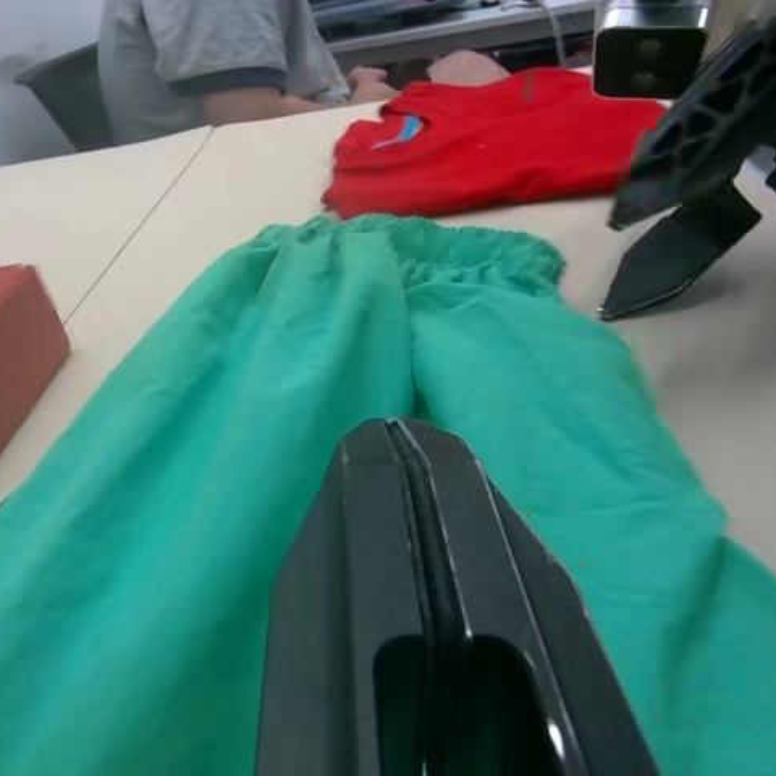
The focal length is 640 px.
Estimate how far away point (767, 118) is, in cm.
20.1
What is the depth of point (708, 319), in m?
0.27
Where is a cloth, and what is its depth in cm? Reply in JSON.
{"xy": [387, 162], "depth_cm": 47.9}
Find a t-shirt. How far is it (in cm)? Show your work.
Position in the image: (167, 52)
Edges: (100, 75), (318, 33)
Size in the image = sqrt((318 - 100)^2 + (75 - 33)^2) = 222 px
Real size: about 33.7 cm
Depth = focal length * real size / size in the image = 640 * 33.7 / 222 = 97.2 cm
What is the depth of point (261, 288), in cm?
27.1
